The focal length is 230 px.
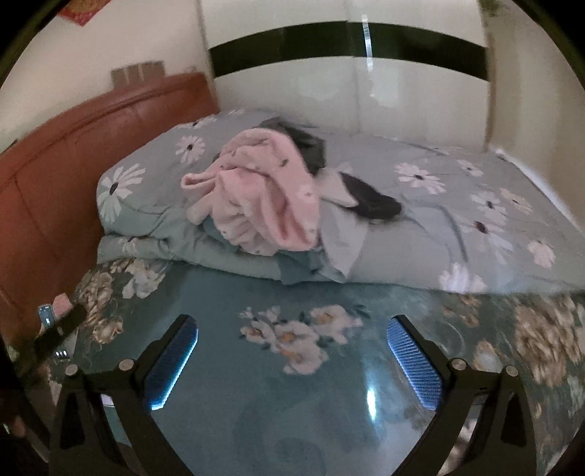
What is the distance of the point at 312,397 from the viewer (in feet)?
0.974

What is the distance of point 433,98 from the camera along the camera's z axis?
103.9 cm

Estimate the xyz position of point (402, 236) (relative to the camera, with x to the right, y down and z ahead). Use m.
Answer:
(0.243, -0.034, 0.455)

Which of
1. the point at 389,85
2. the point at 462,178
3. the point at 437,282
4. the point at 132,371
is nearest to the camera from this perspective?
the point at 132,371

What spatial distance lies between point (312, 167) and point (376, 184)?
305 mm

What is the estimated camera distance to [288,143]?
15.35 inches

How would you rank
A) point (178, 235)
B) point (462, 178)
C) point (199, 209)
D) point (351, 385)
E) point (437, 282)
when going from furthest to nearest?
point (462, 178)
point (178, 235)
point (199, 209)
point (437, 282)
point (351, 385)

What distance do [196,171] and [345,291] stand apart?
707 millimetres

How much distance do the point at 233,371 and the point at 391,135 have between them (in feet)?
5.316

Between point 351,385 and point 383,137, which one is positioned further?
point 383,137

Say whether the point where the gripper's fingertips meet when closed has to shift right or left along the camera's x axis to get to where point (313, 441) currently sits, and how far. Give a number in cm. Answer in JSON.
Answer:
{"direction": "right", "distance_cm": 2.9}

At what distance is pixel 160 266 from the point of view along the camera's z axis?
1.889ft

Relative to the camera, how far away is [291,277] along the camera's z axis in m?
0.464

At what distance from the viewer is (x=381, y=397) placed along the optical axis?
27.3 centimetres

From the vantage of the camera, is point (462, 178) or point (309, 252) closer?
point (309, 252)

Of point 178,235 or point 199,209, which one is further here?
point 178,235

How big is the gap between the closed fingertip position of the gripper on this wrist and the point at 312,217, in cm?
26.5

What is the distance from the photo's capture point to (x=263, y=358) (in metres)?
0.359

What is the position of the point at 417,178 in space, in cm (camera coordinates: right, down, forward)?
(46.5, -27.3, 71.3)

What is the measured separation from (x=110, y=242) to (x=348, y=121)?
1.567 metres

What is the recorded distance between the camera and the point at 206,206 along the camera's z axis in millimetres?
430

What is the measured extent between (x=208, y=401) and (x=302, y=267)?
1.030 ft

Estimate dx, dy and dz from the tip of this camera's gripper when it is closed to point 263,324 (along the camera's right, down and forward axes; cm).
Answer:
(-5.7, 10.2, 28.3)

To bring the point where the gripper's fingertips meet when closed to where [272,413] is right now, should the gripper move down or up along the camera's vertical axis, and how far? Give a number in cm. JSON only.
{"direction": "down", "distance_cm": 21.4}

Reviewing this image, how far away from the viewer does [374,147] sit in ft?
3.140

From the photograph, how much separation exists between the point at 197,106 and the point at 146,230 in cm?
106.9

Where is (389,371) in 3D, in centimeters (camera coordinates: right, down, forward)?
(15.7, 19.3, 30.3)
